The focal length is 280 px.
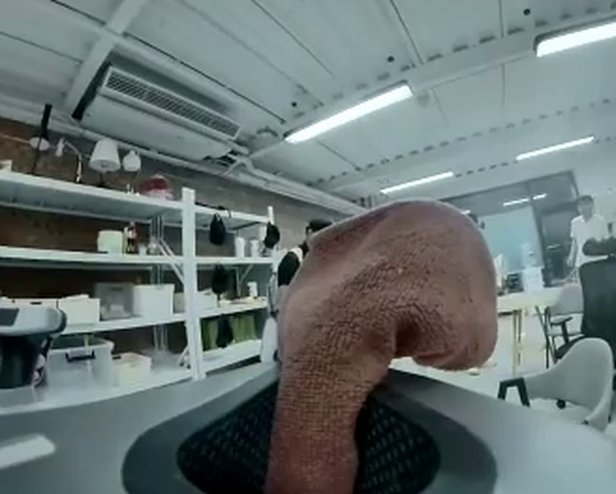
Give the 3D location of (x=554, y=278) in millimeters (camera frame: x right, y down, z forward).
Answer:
(4213, 631, 3868)

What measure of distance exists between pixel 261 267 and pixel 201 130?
1546 millimetres

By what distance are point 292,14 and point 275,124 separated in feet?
4.581

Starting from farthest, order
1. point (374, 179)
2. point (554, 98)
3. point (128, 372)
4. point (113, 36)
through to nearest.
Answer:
1. point (374, 179)
2. point (554, 98)
3. point (128, 372)
4. point (113, 36)

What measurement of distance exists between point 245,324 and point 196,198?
4.908ft

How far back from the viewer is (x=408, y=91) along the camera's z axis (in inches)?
76.41

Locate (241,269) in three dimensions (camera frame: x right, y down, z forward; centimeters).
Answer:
(-76.8, 26.4, 322.0)

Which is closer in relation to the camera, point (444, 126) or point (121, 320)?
point (121, 320)

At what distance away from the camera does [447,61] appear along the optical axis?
196.0cm

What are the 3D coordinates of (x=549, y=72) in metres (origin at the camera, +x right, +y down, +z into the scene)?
(2.508, -1.780, 2.022)

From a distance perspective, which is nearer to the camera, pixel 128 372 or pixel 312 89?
pixel 128 372

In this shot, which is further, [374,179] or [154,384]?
[374,179]

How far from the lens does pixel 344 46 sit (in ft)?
6.226

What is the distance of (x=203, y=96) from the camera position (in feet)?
7.704

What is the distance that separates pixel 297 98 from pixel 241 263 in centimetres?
178.1

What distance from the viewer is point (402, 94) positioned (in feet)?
6.530

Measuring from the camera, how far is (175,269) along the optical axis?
2.204 metres

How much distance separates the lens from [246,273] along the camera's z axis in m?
3.218

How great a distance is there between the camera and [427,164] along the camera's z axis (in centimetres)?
404.3

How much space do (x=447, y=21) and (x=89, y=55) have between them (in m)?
2.606

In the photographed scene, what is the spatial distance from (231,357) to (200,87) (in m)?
2.428

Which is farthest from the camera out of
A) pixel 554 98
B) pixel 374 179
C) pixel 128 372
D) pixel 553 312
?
pixel 374 179

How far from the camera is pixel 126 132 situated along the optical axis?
2186 mm
